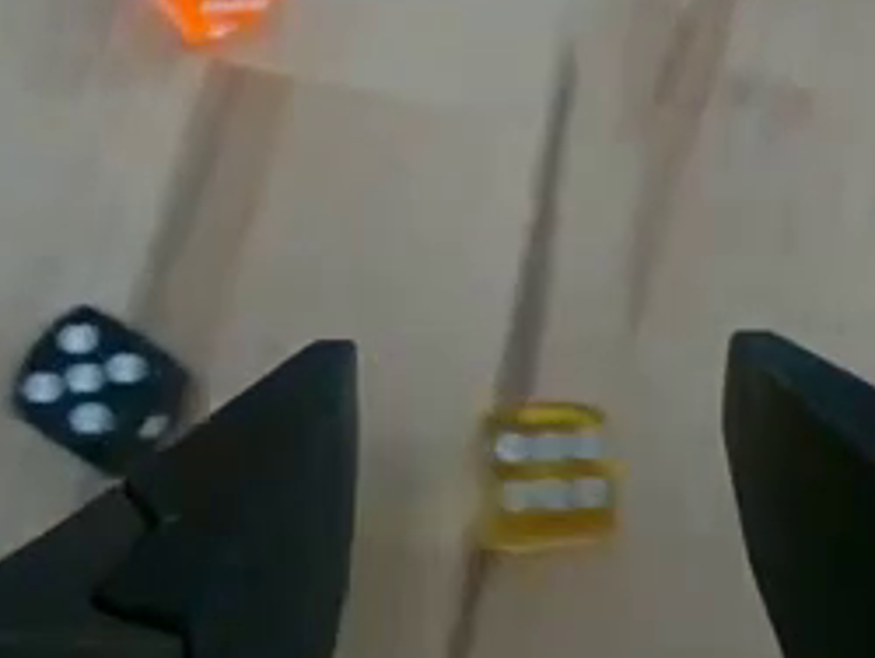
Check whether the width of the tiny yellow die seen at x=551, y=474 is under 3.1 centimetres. yes
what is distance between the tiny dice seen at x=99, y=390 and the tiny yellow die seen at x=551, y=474 4.7 centimetres
